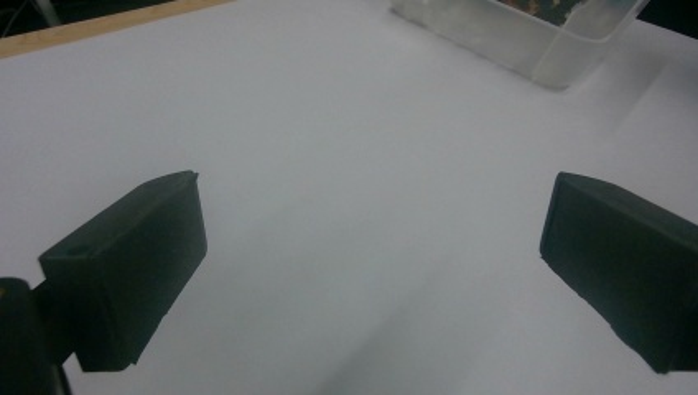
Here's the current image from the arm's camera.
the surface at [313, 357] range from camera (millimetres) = 156
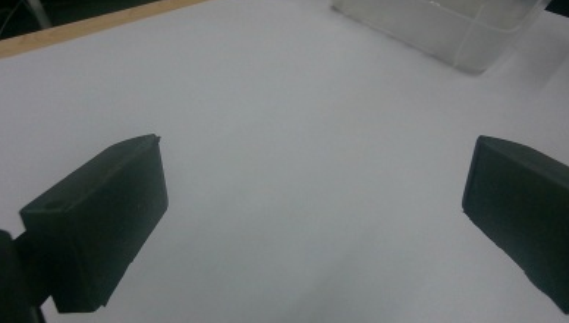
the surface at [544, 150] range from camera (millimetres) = 264
